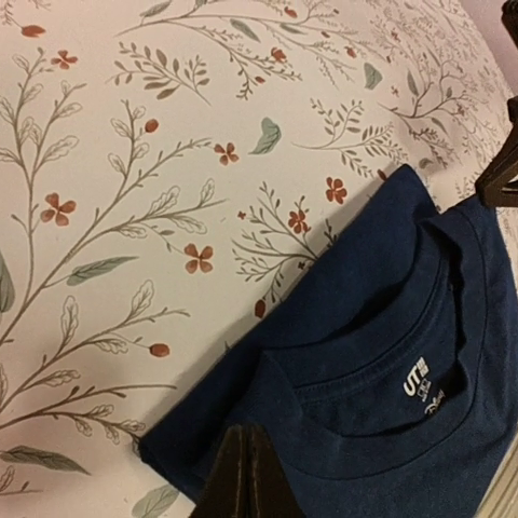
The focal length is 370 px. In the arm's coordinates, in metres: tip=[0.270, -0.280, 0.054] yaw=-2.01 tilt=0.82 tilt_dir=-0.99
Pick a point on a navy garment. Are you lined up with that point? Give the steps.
Navy garment: pixel (380, 378)
Going straight down, the gripper lands at: (191, 412)
Gap right in the picture: about 0.086 m
Gap up in the picture: about 0.008 m
Picture right, in the arm's axes = (cos(yaw), sin(yaw)) = (cos(-2.01), sin(-2.01)) = (-0.425, -0.905)
Picture up, in the arm's axes = (-sin(yaw), cos(yaw)) = (0.905, -0.425)
Move = gap right * picture right + gap up * picture up = 0.086 * (-0.425, -0.905) + 0.008 * (0.905, -0.425) = (-0.029, -0.081) m
New position = tip + move = (0.270, -0.280) + (-0.029, -0.081) = (0.241, -0.361) m
Length of the move = sqrt((-0.029)^2 + (-0.081)^2) = 0.086 m
Lined up (within 0.02 m)? 0.086 >= 0.02, so no
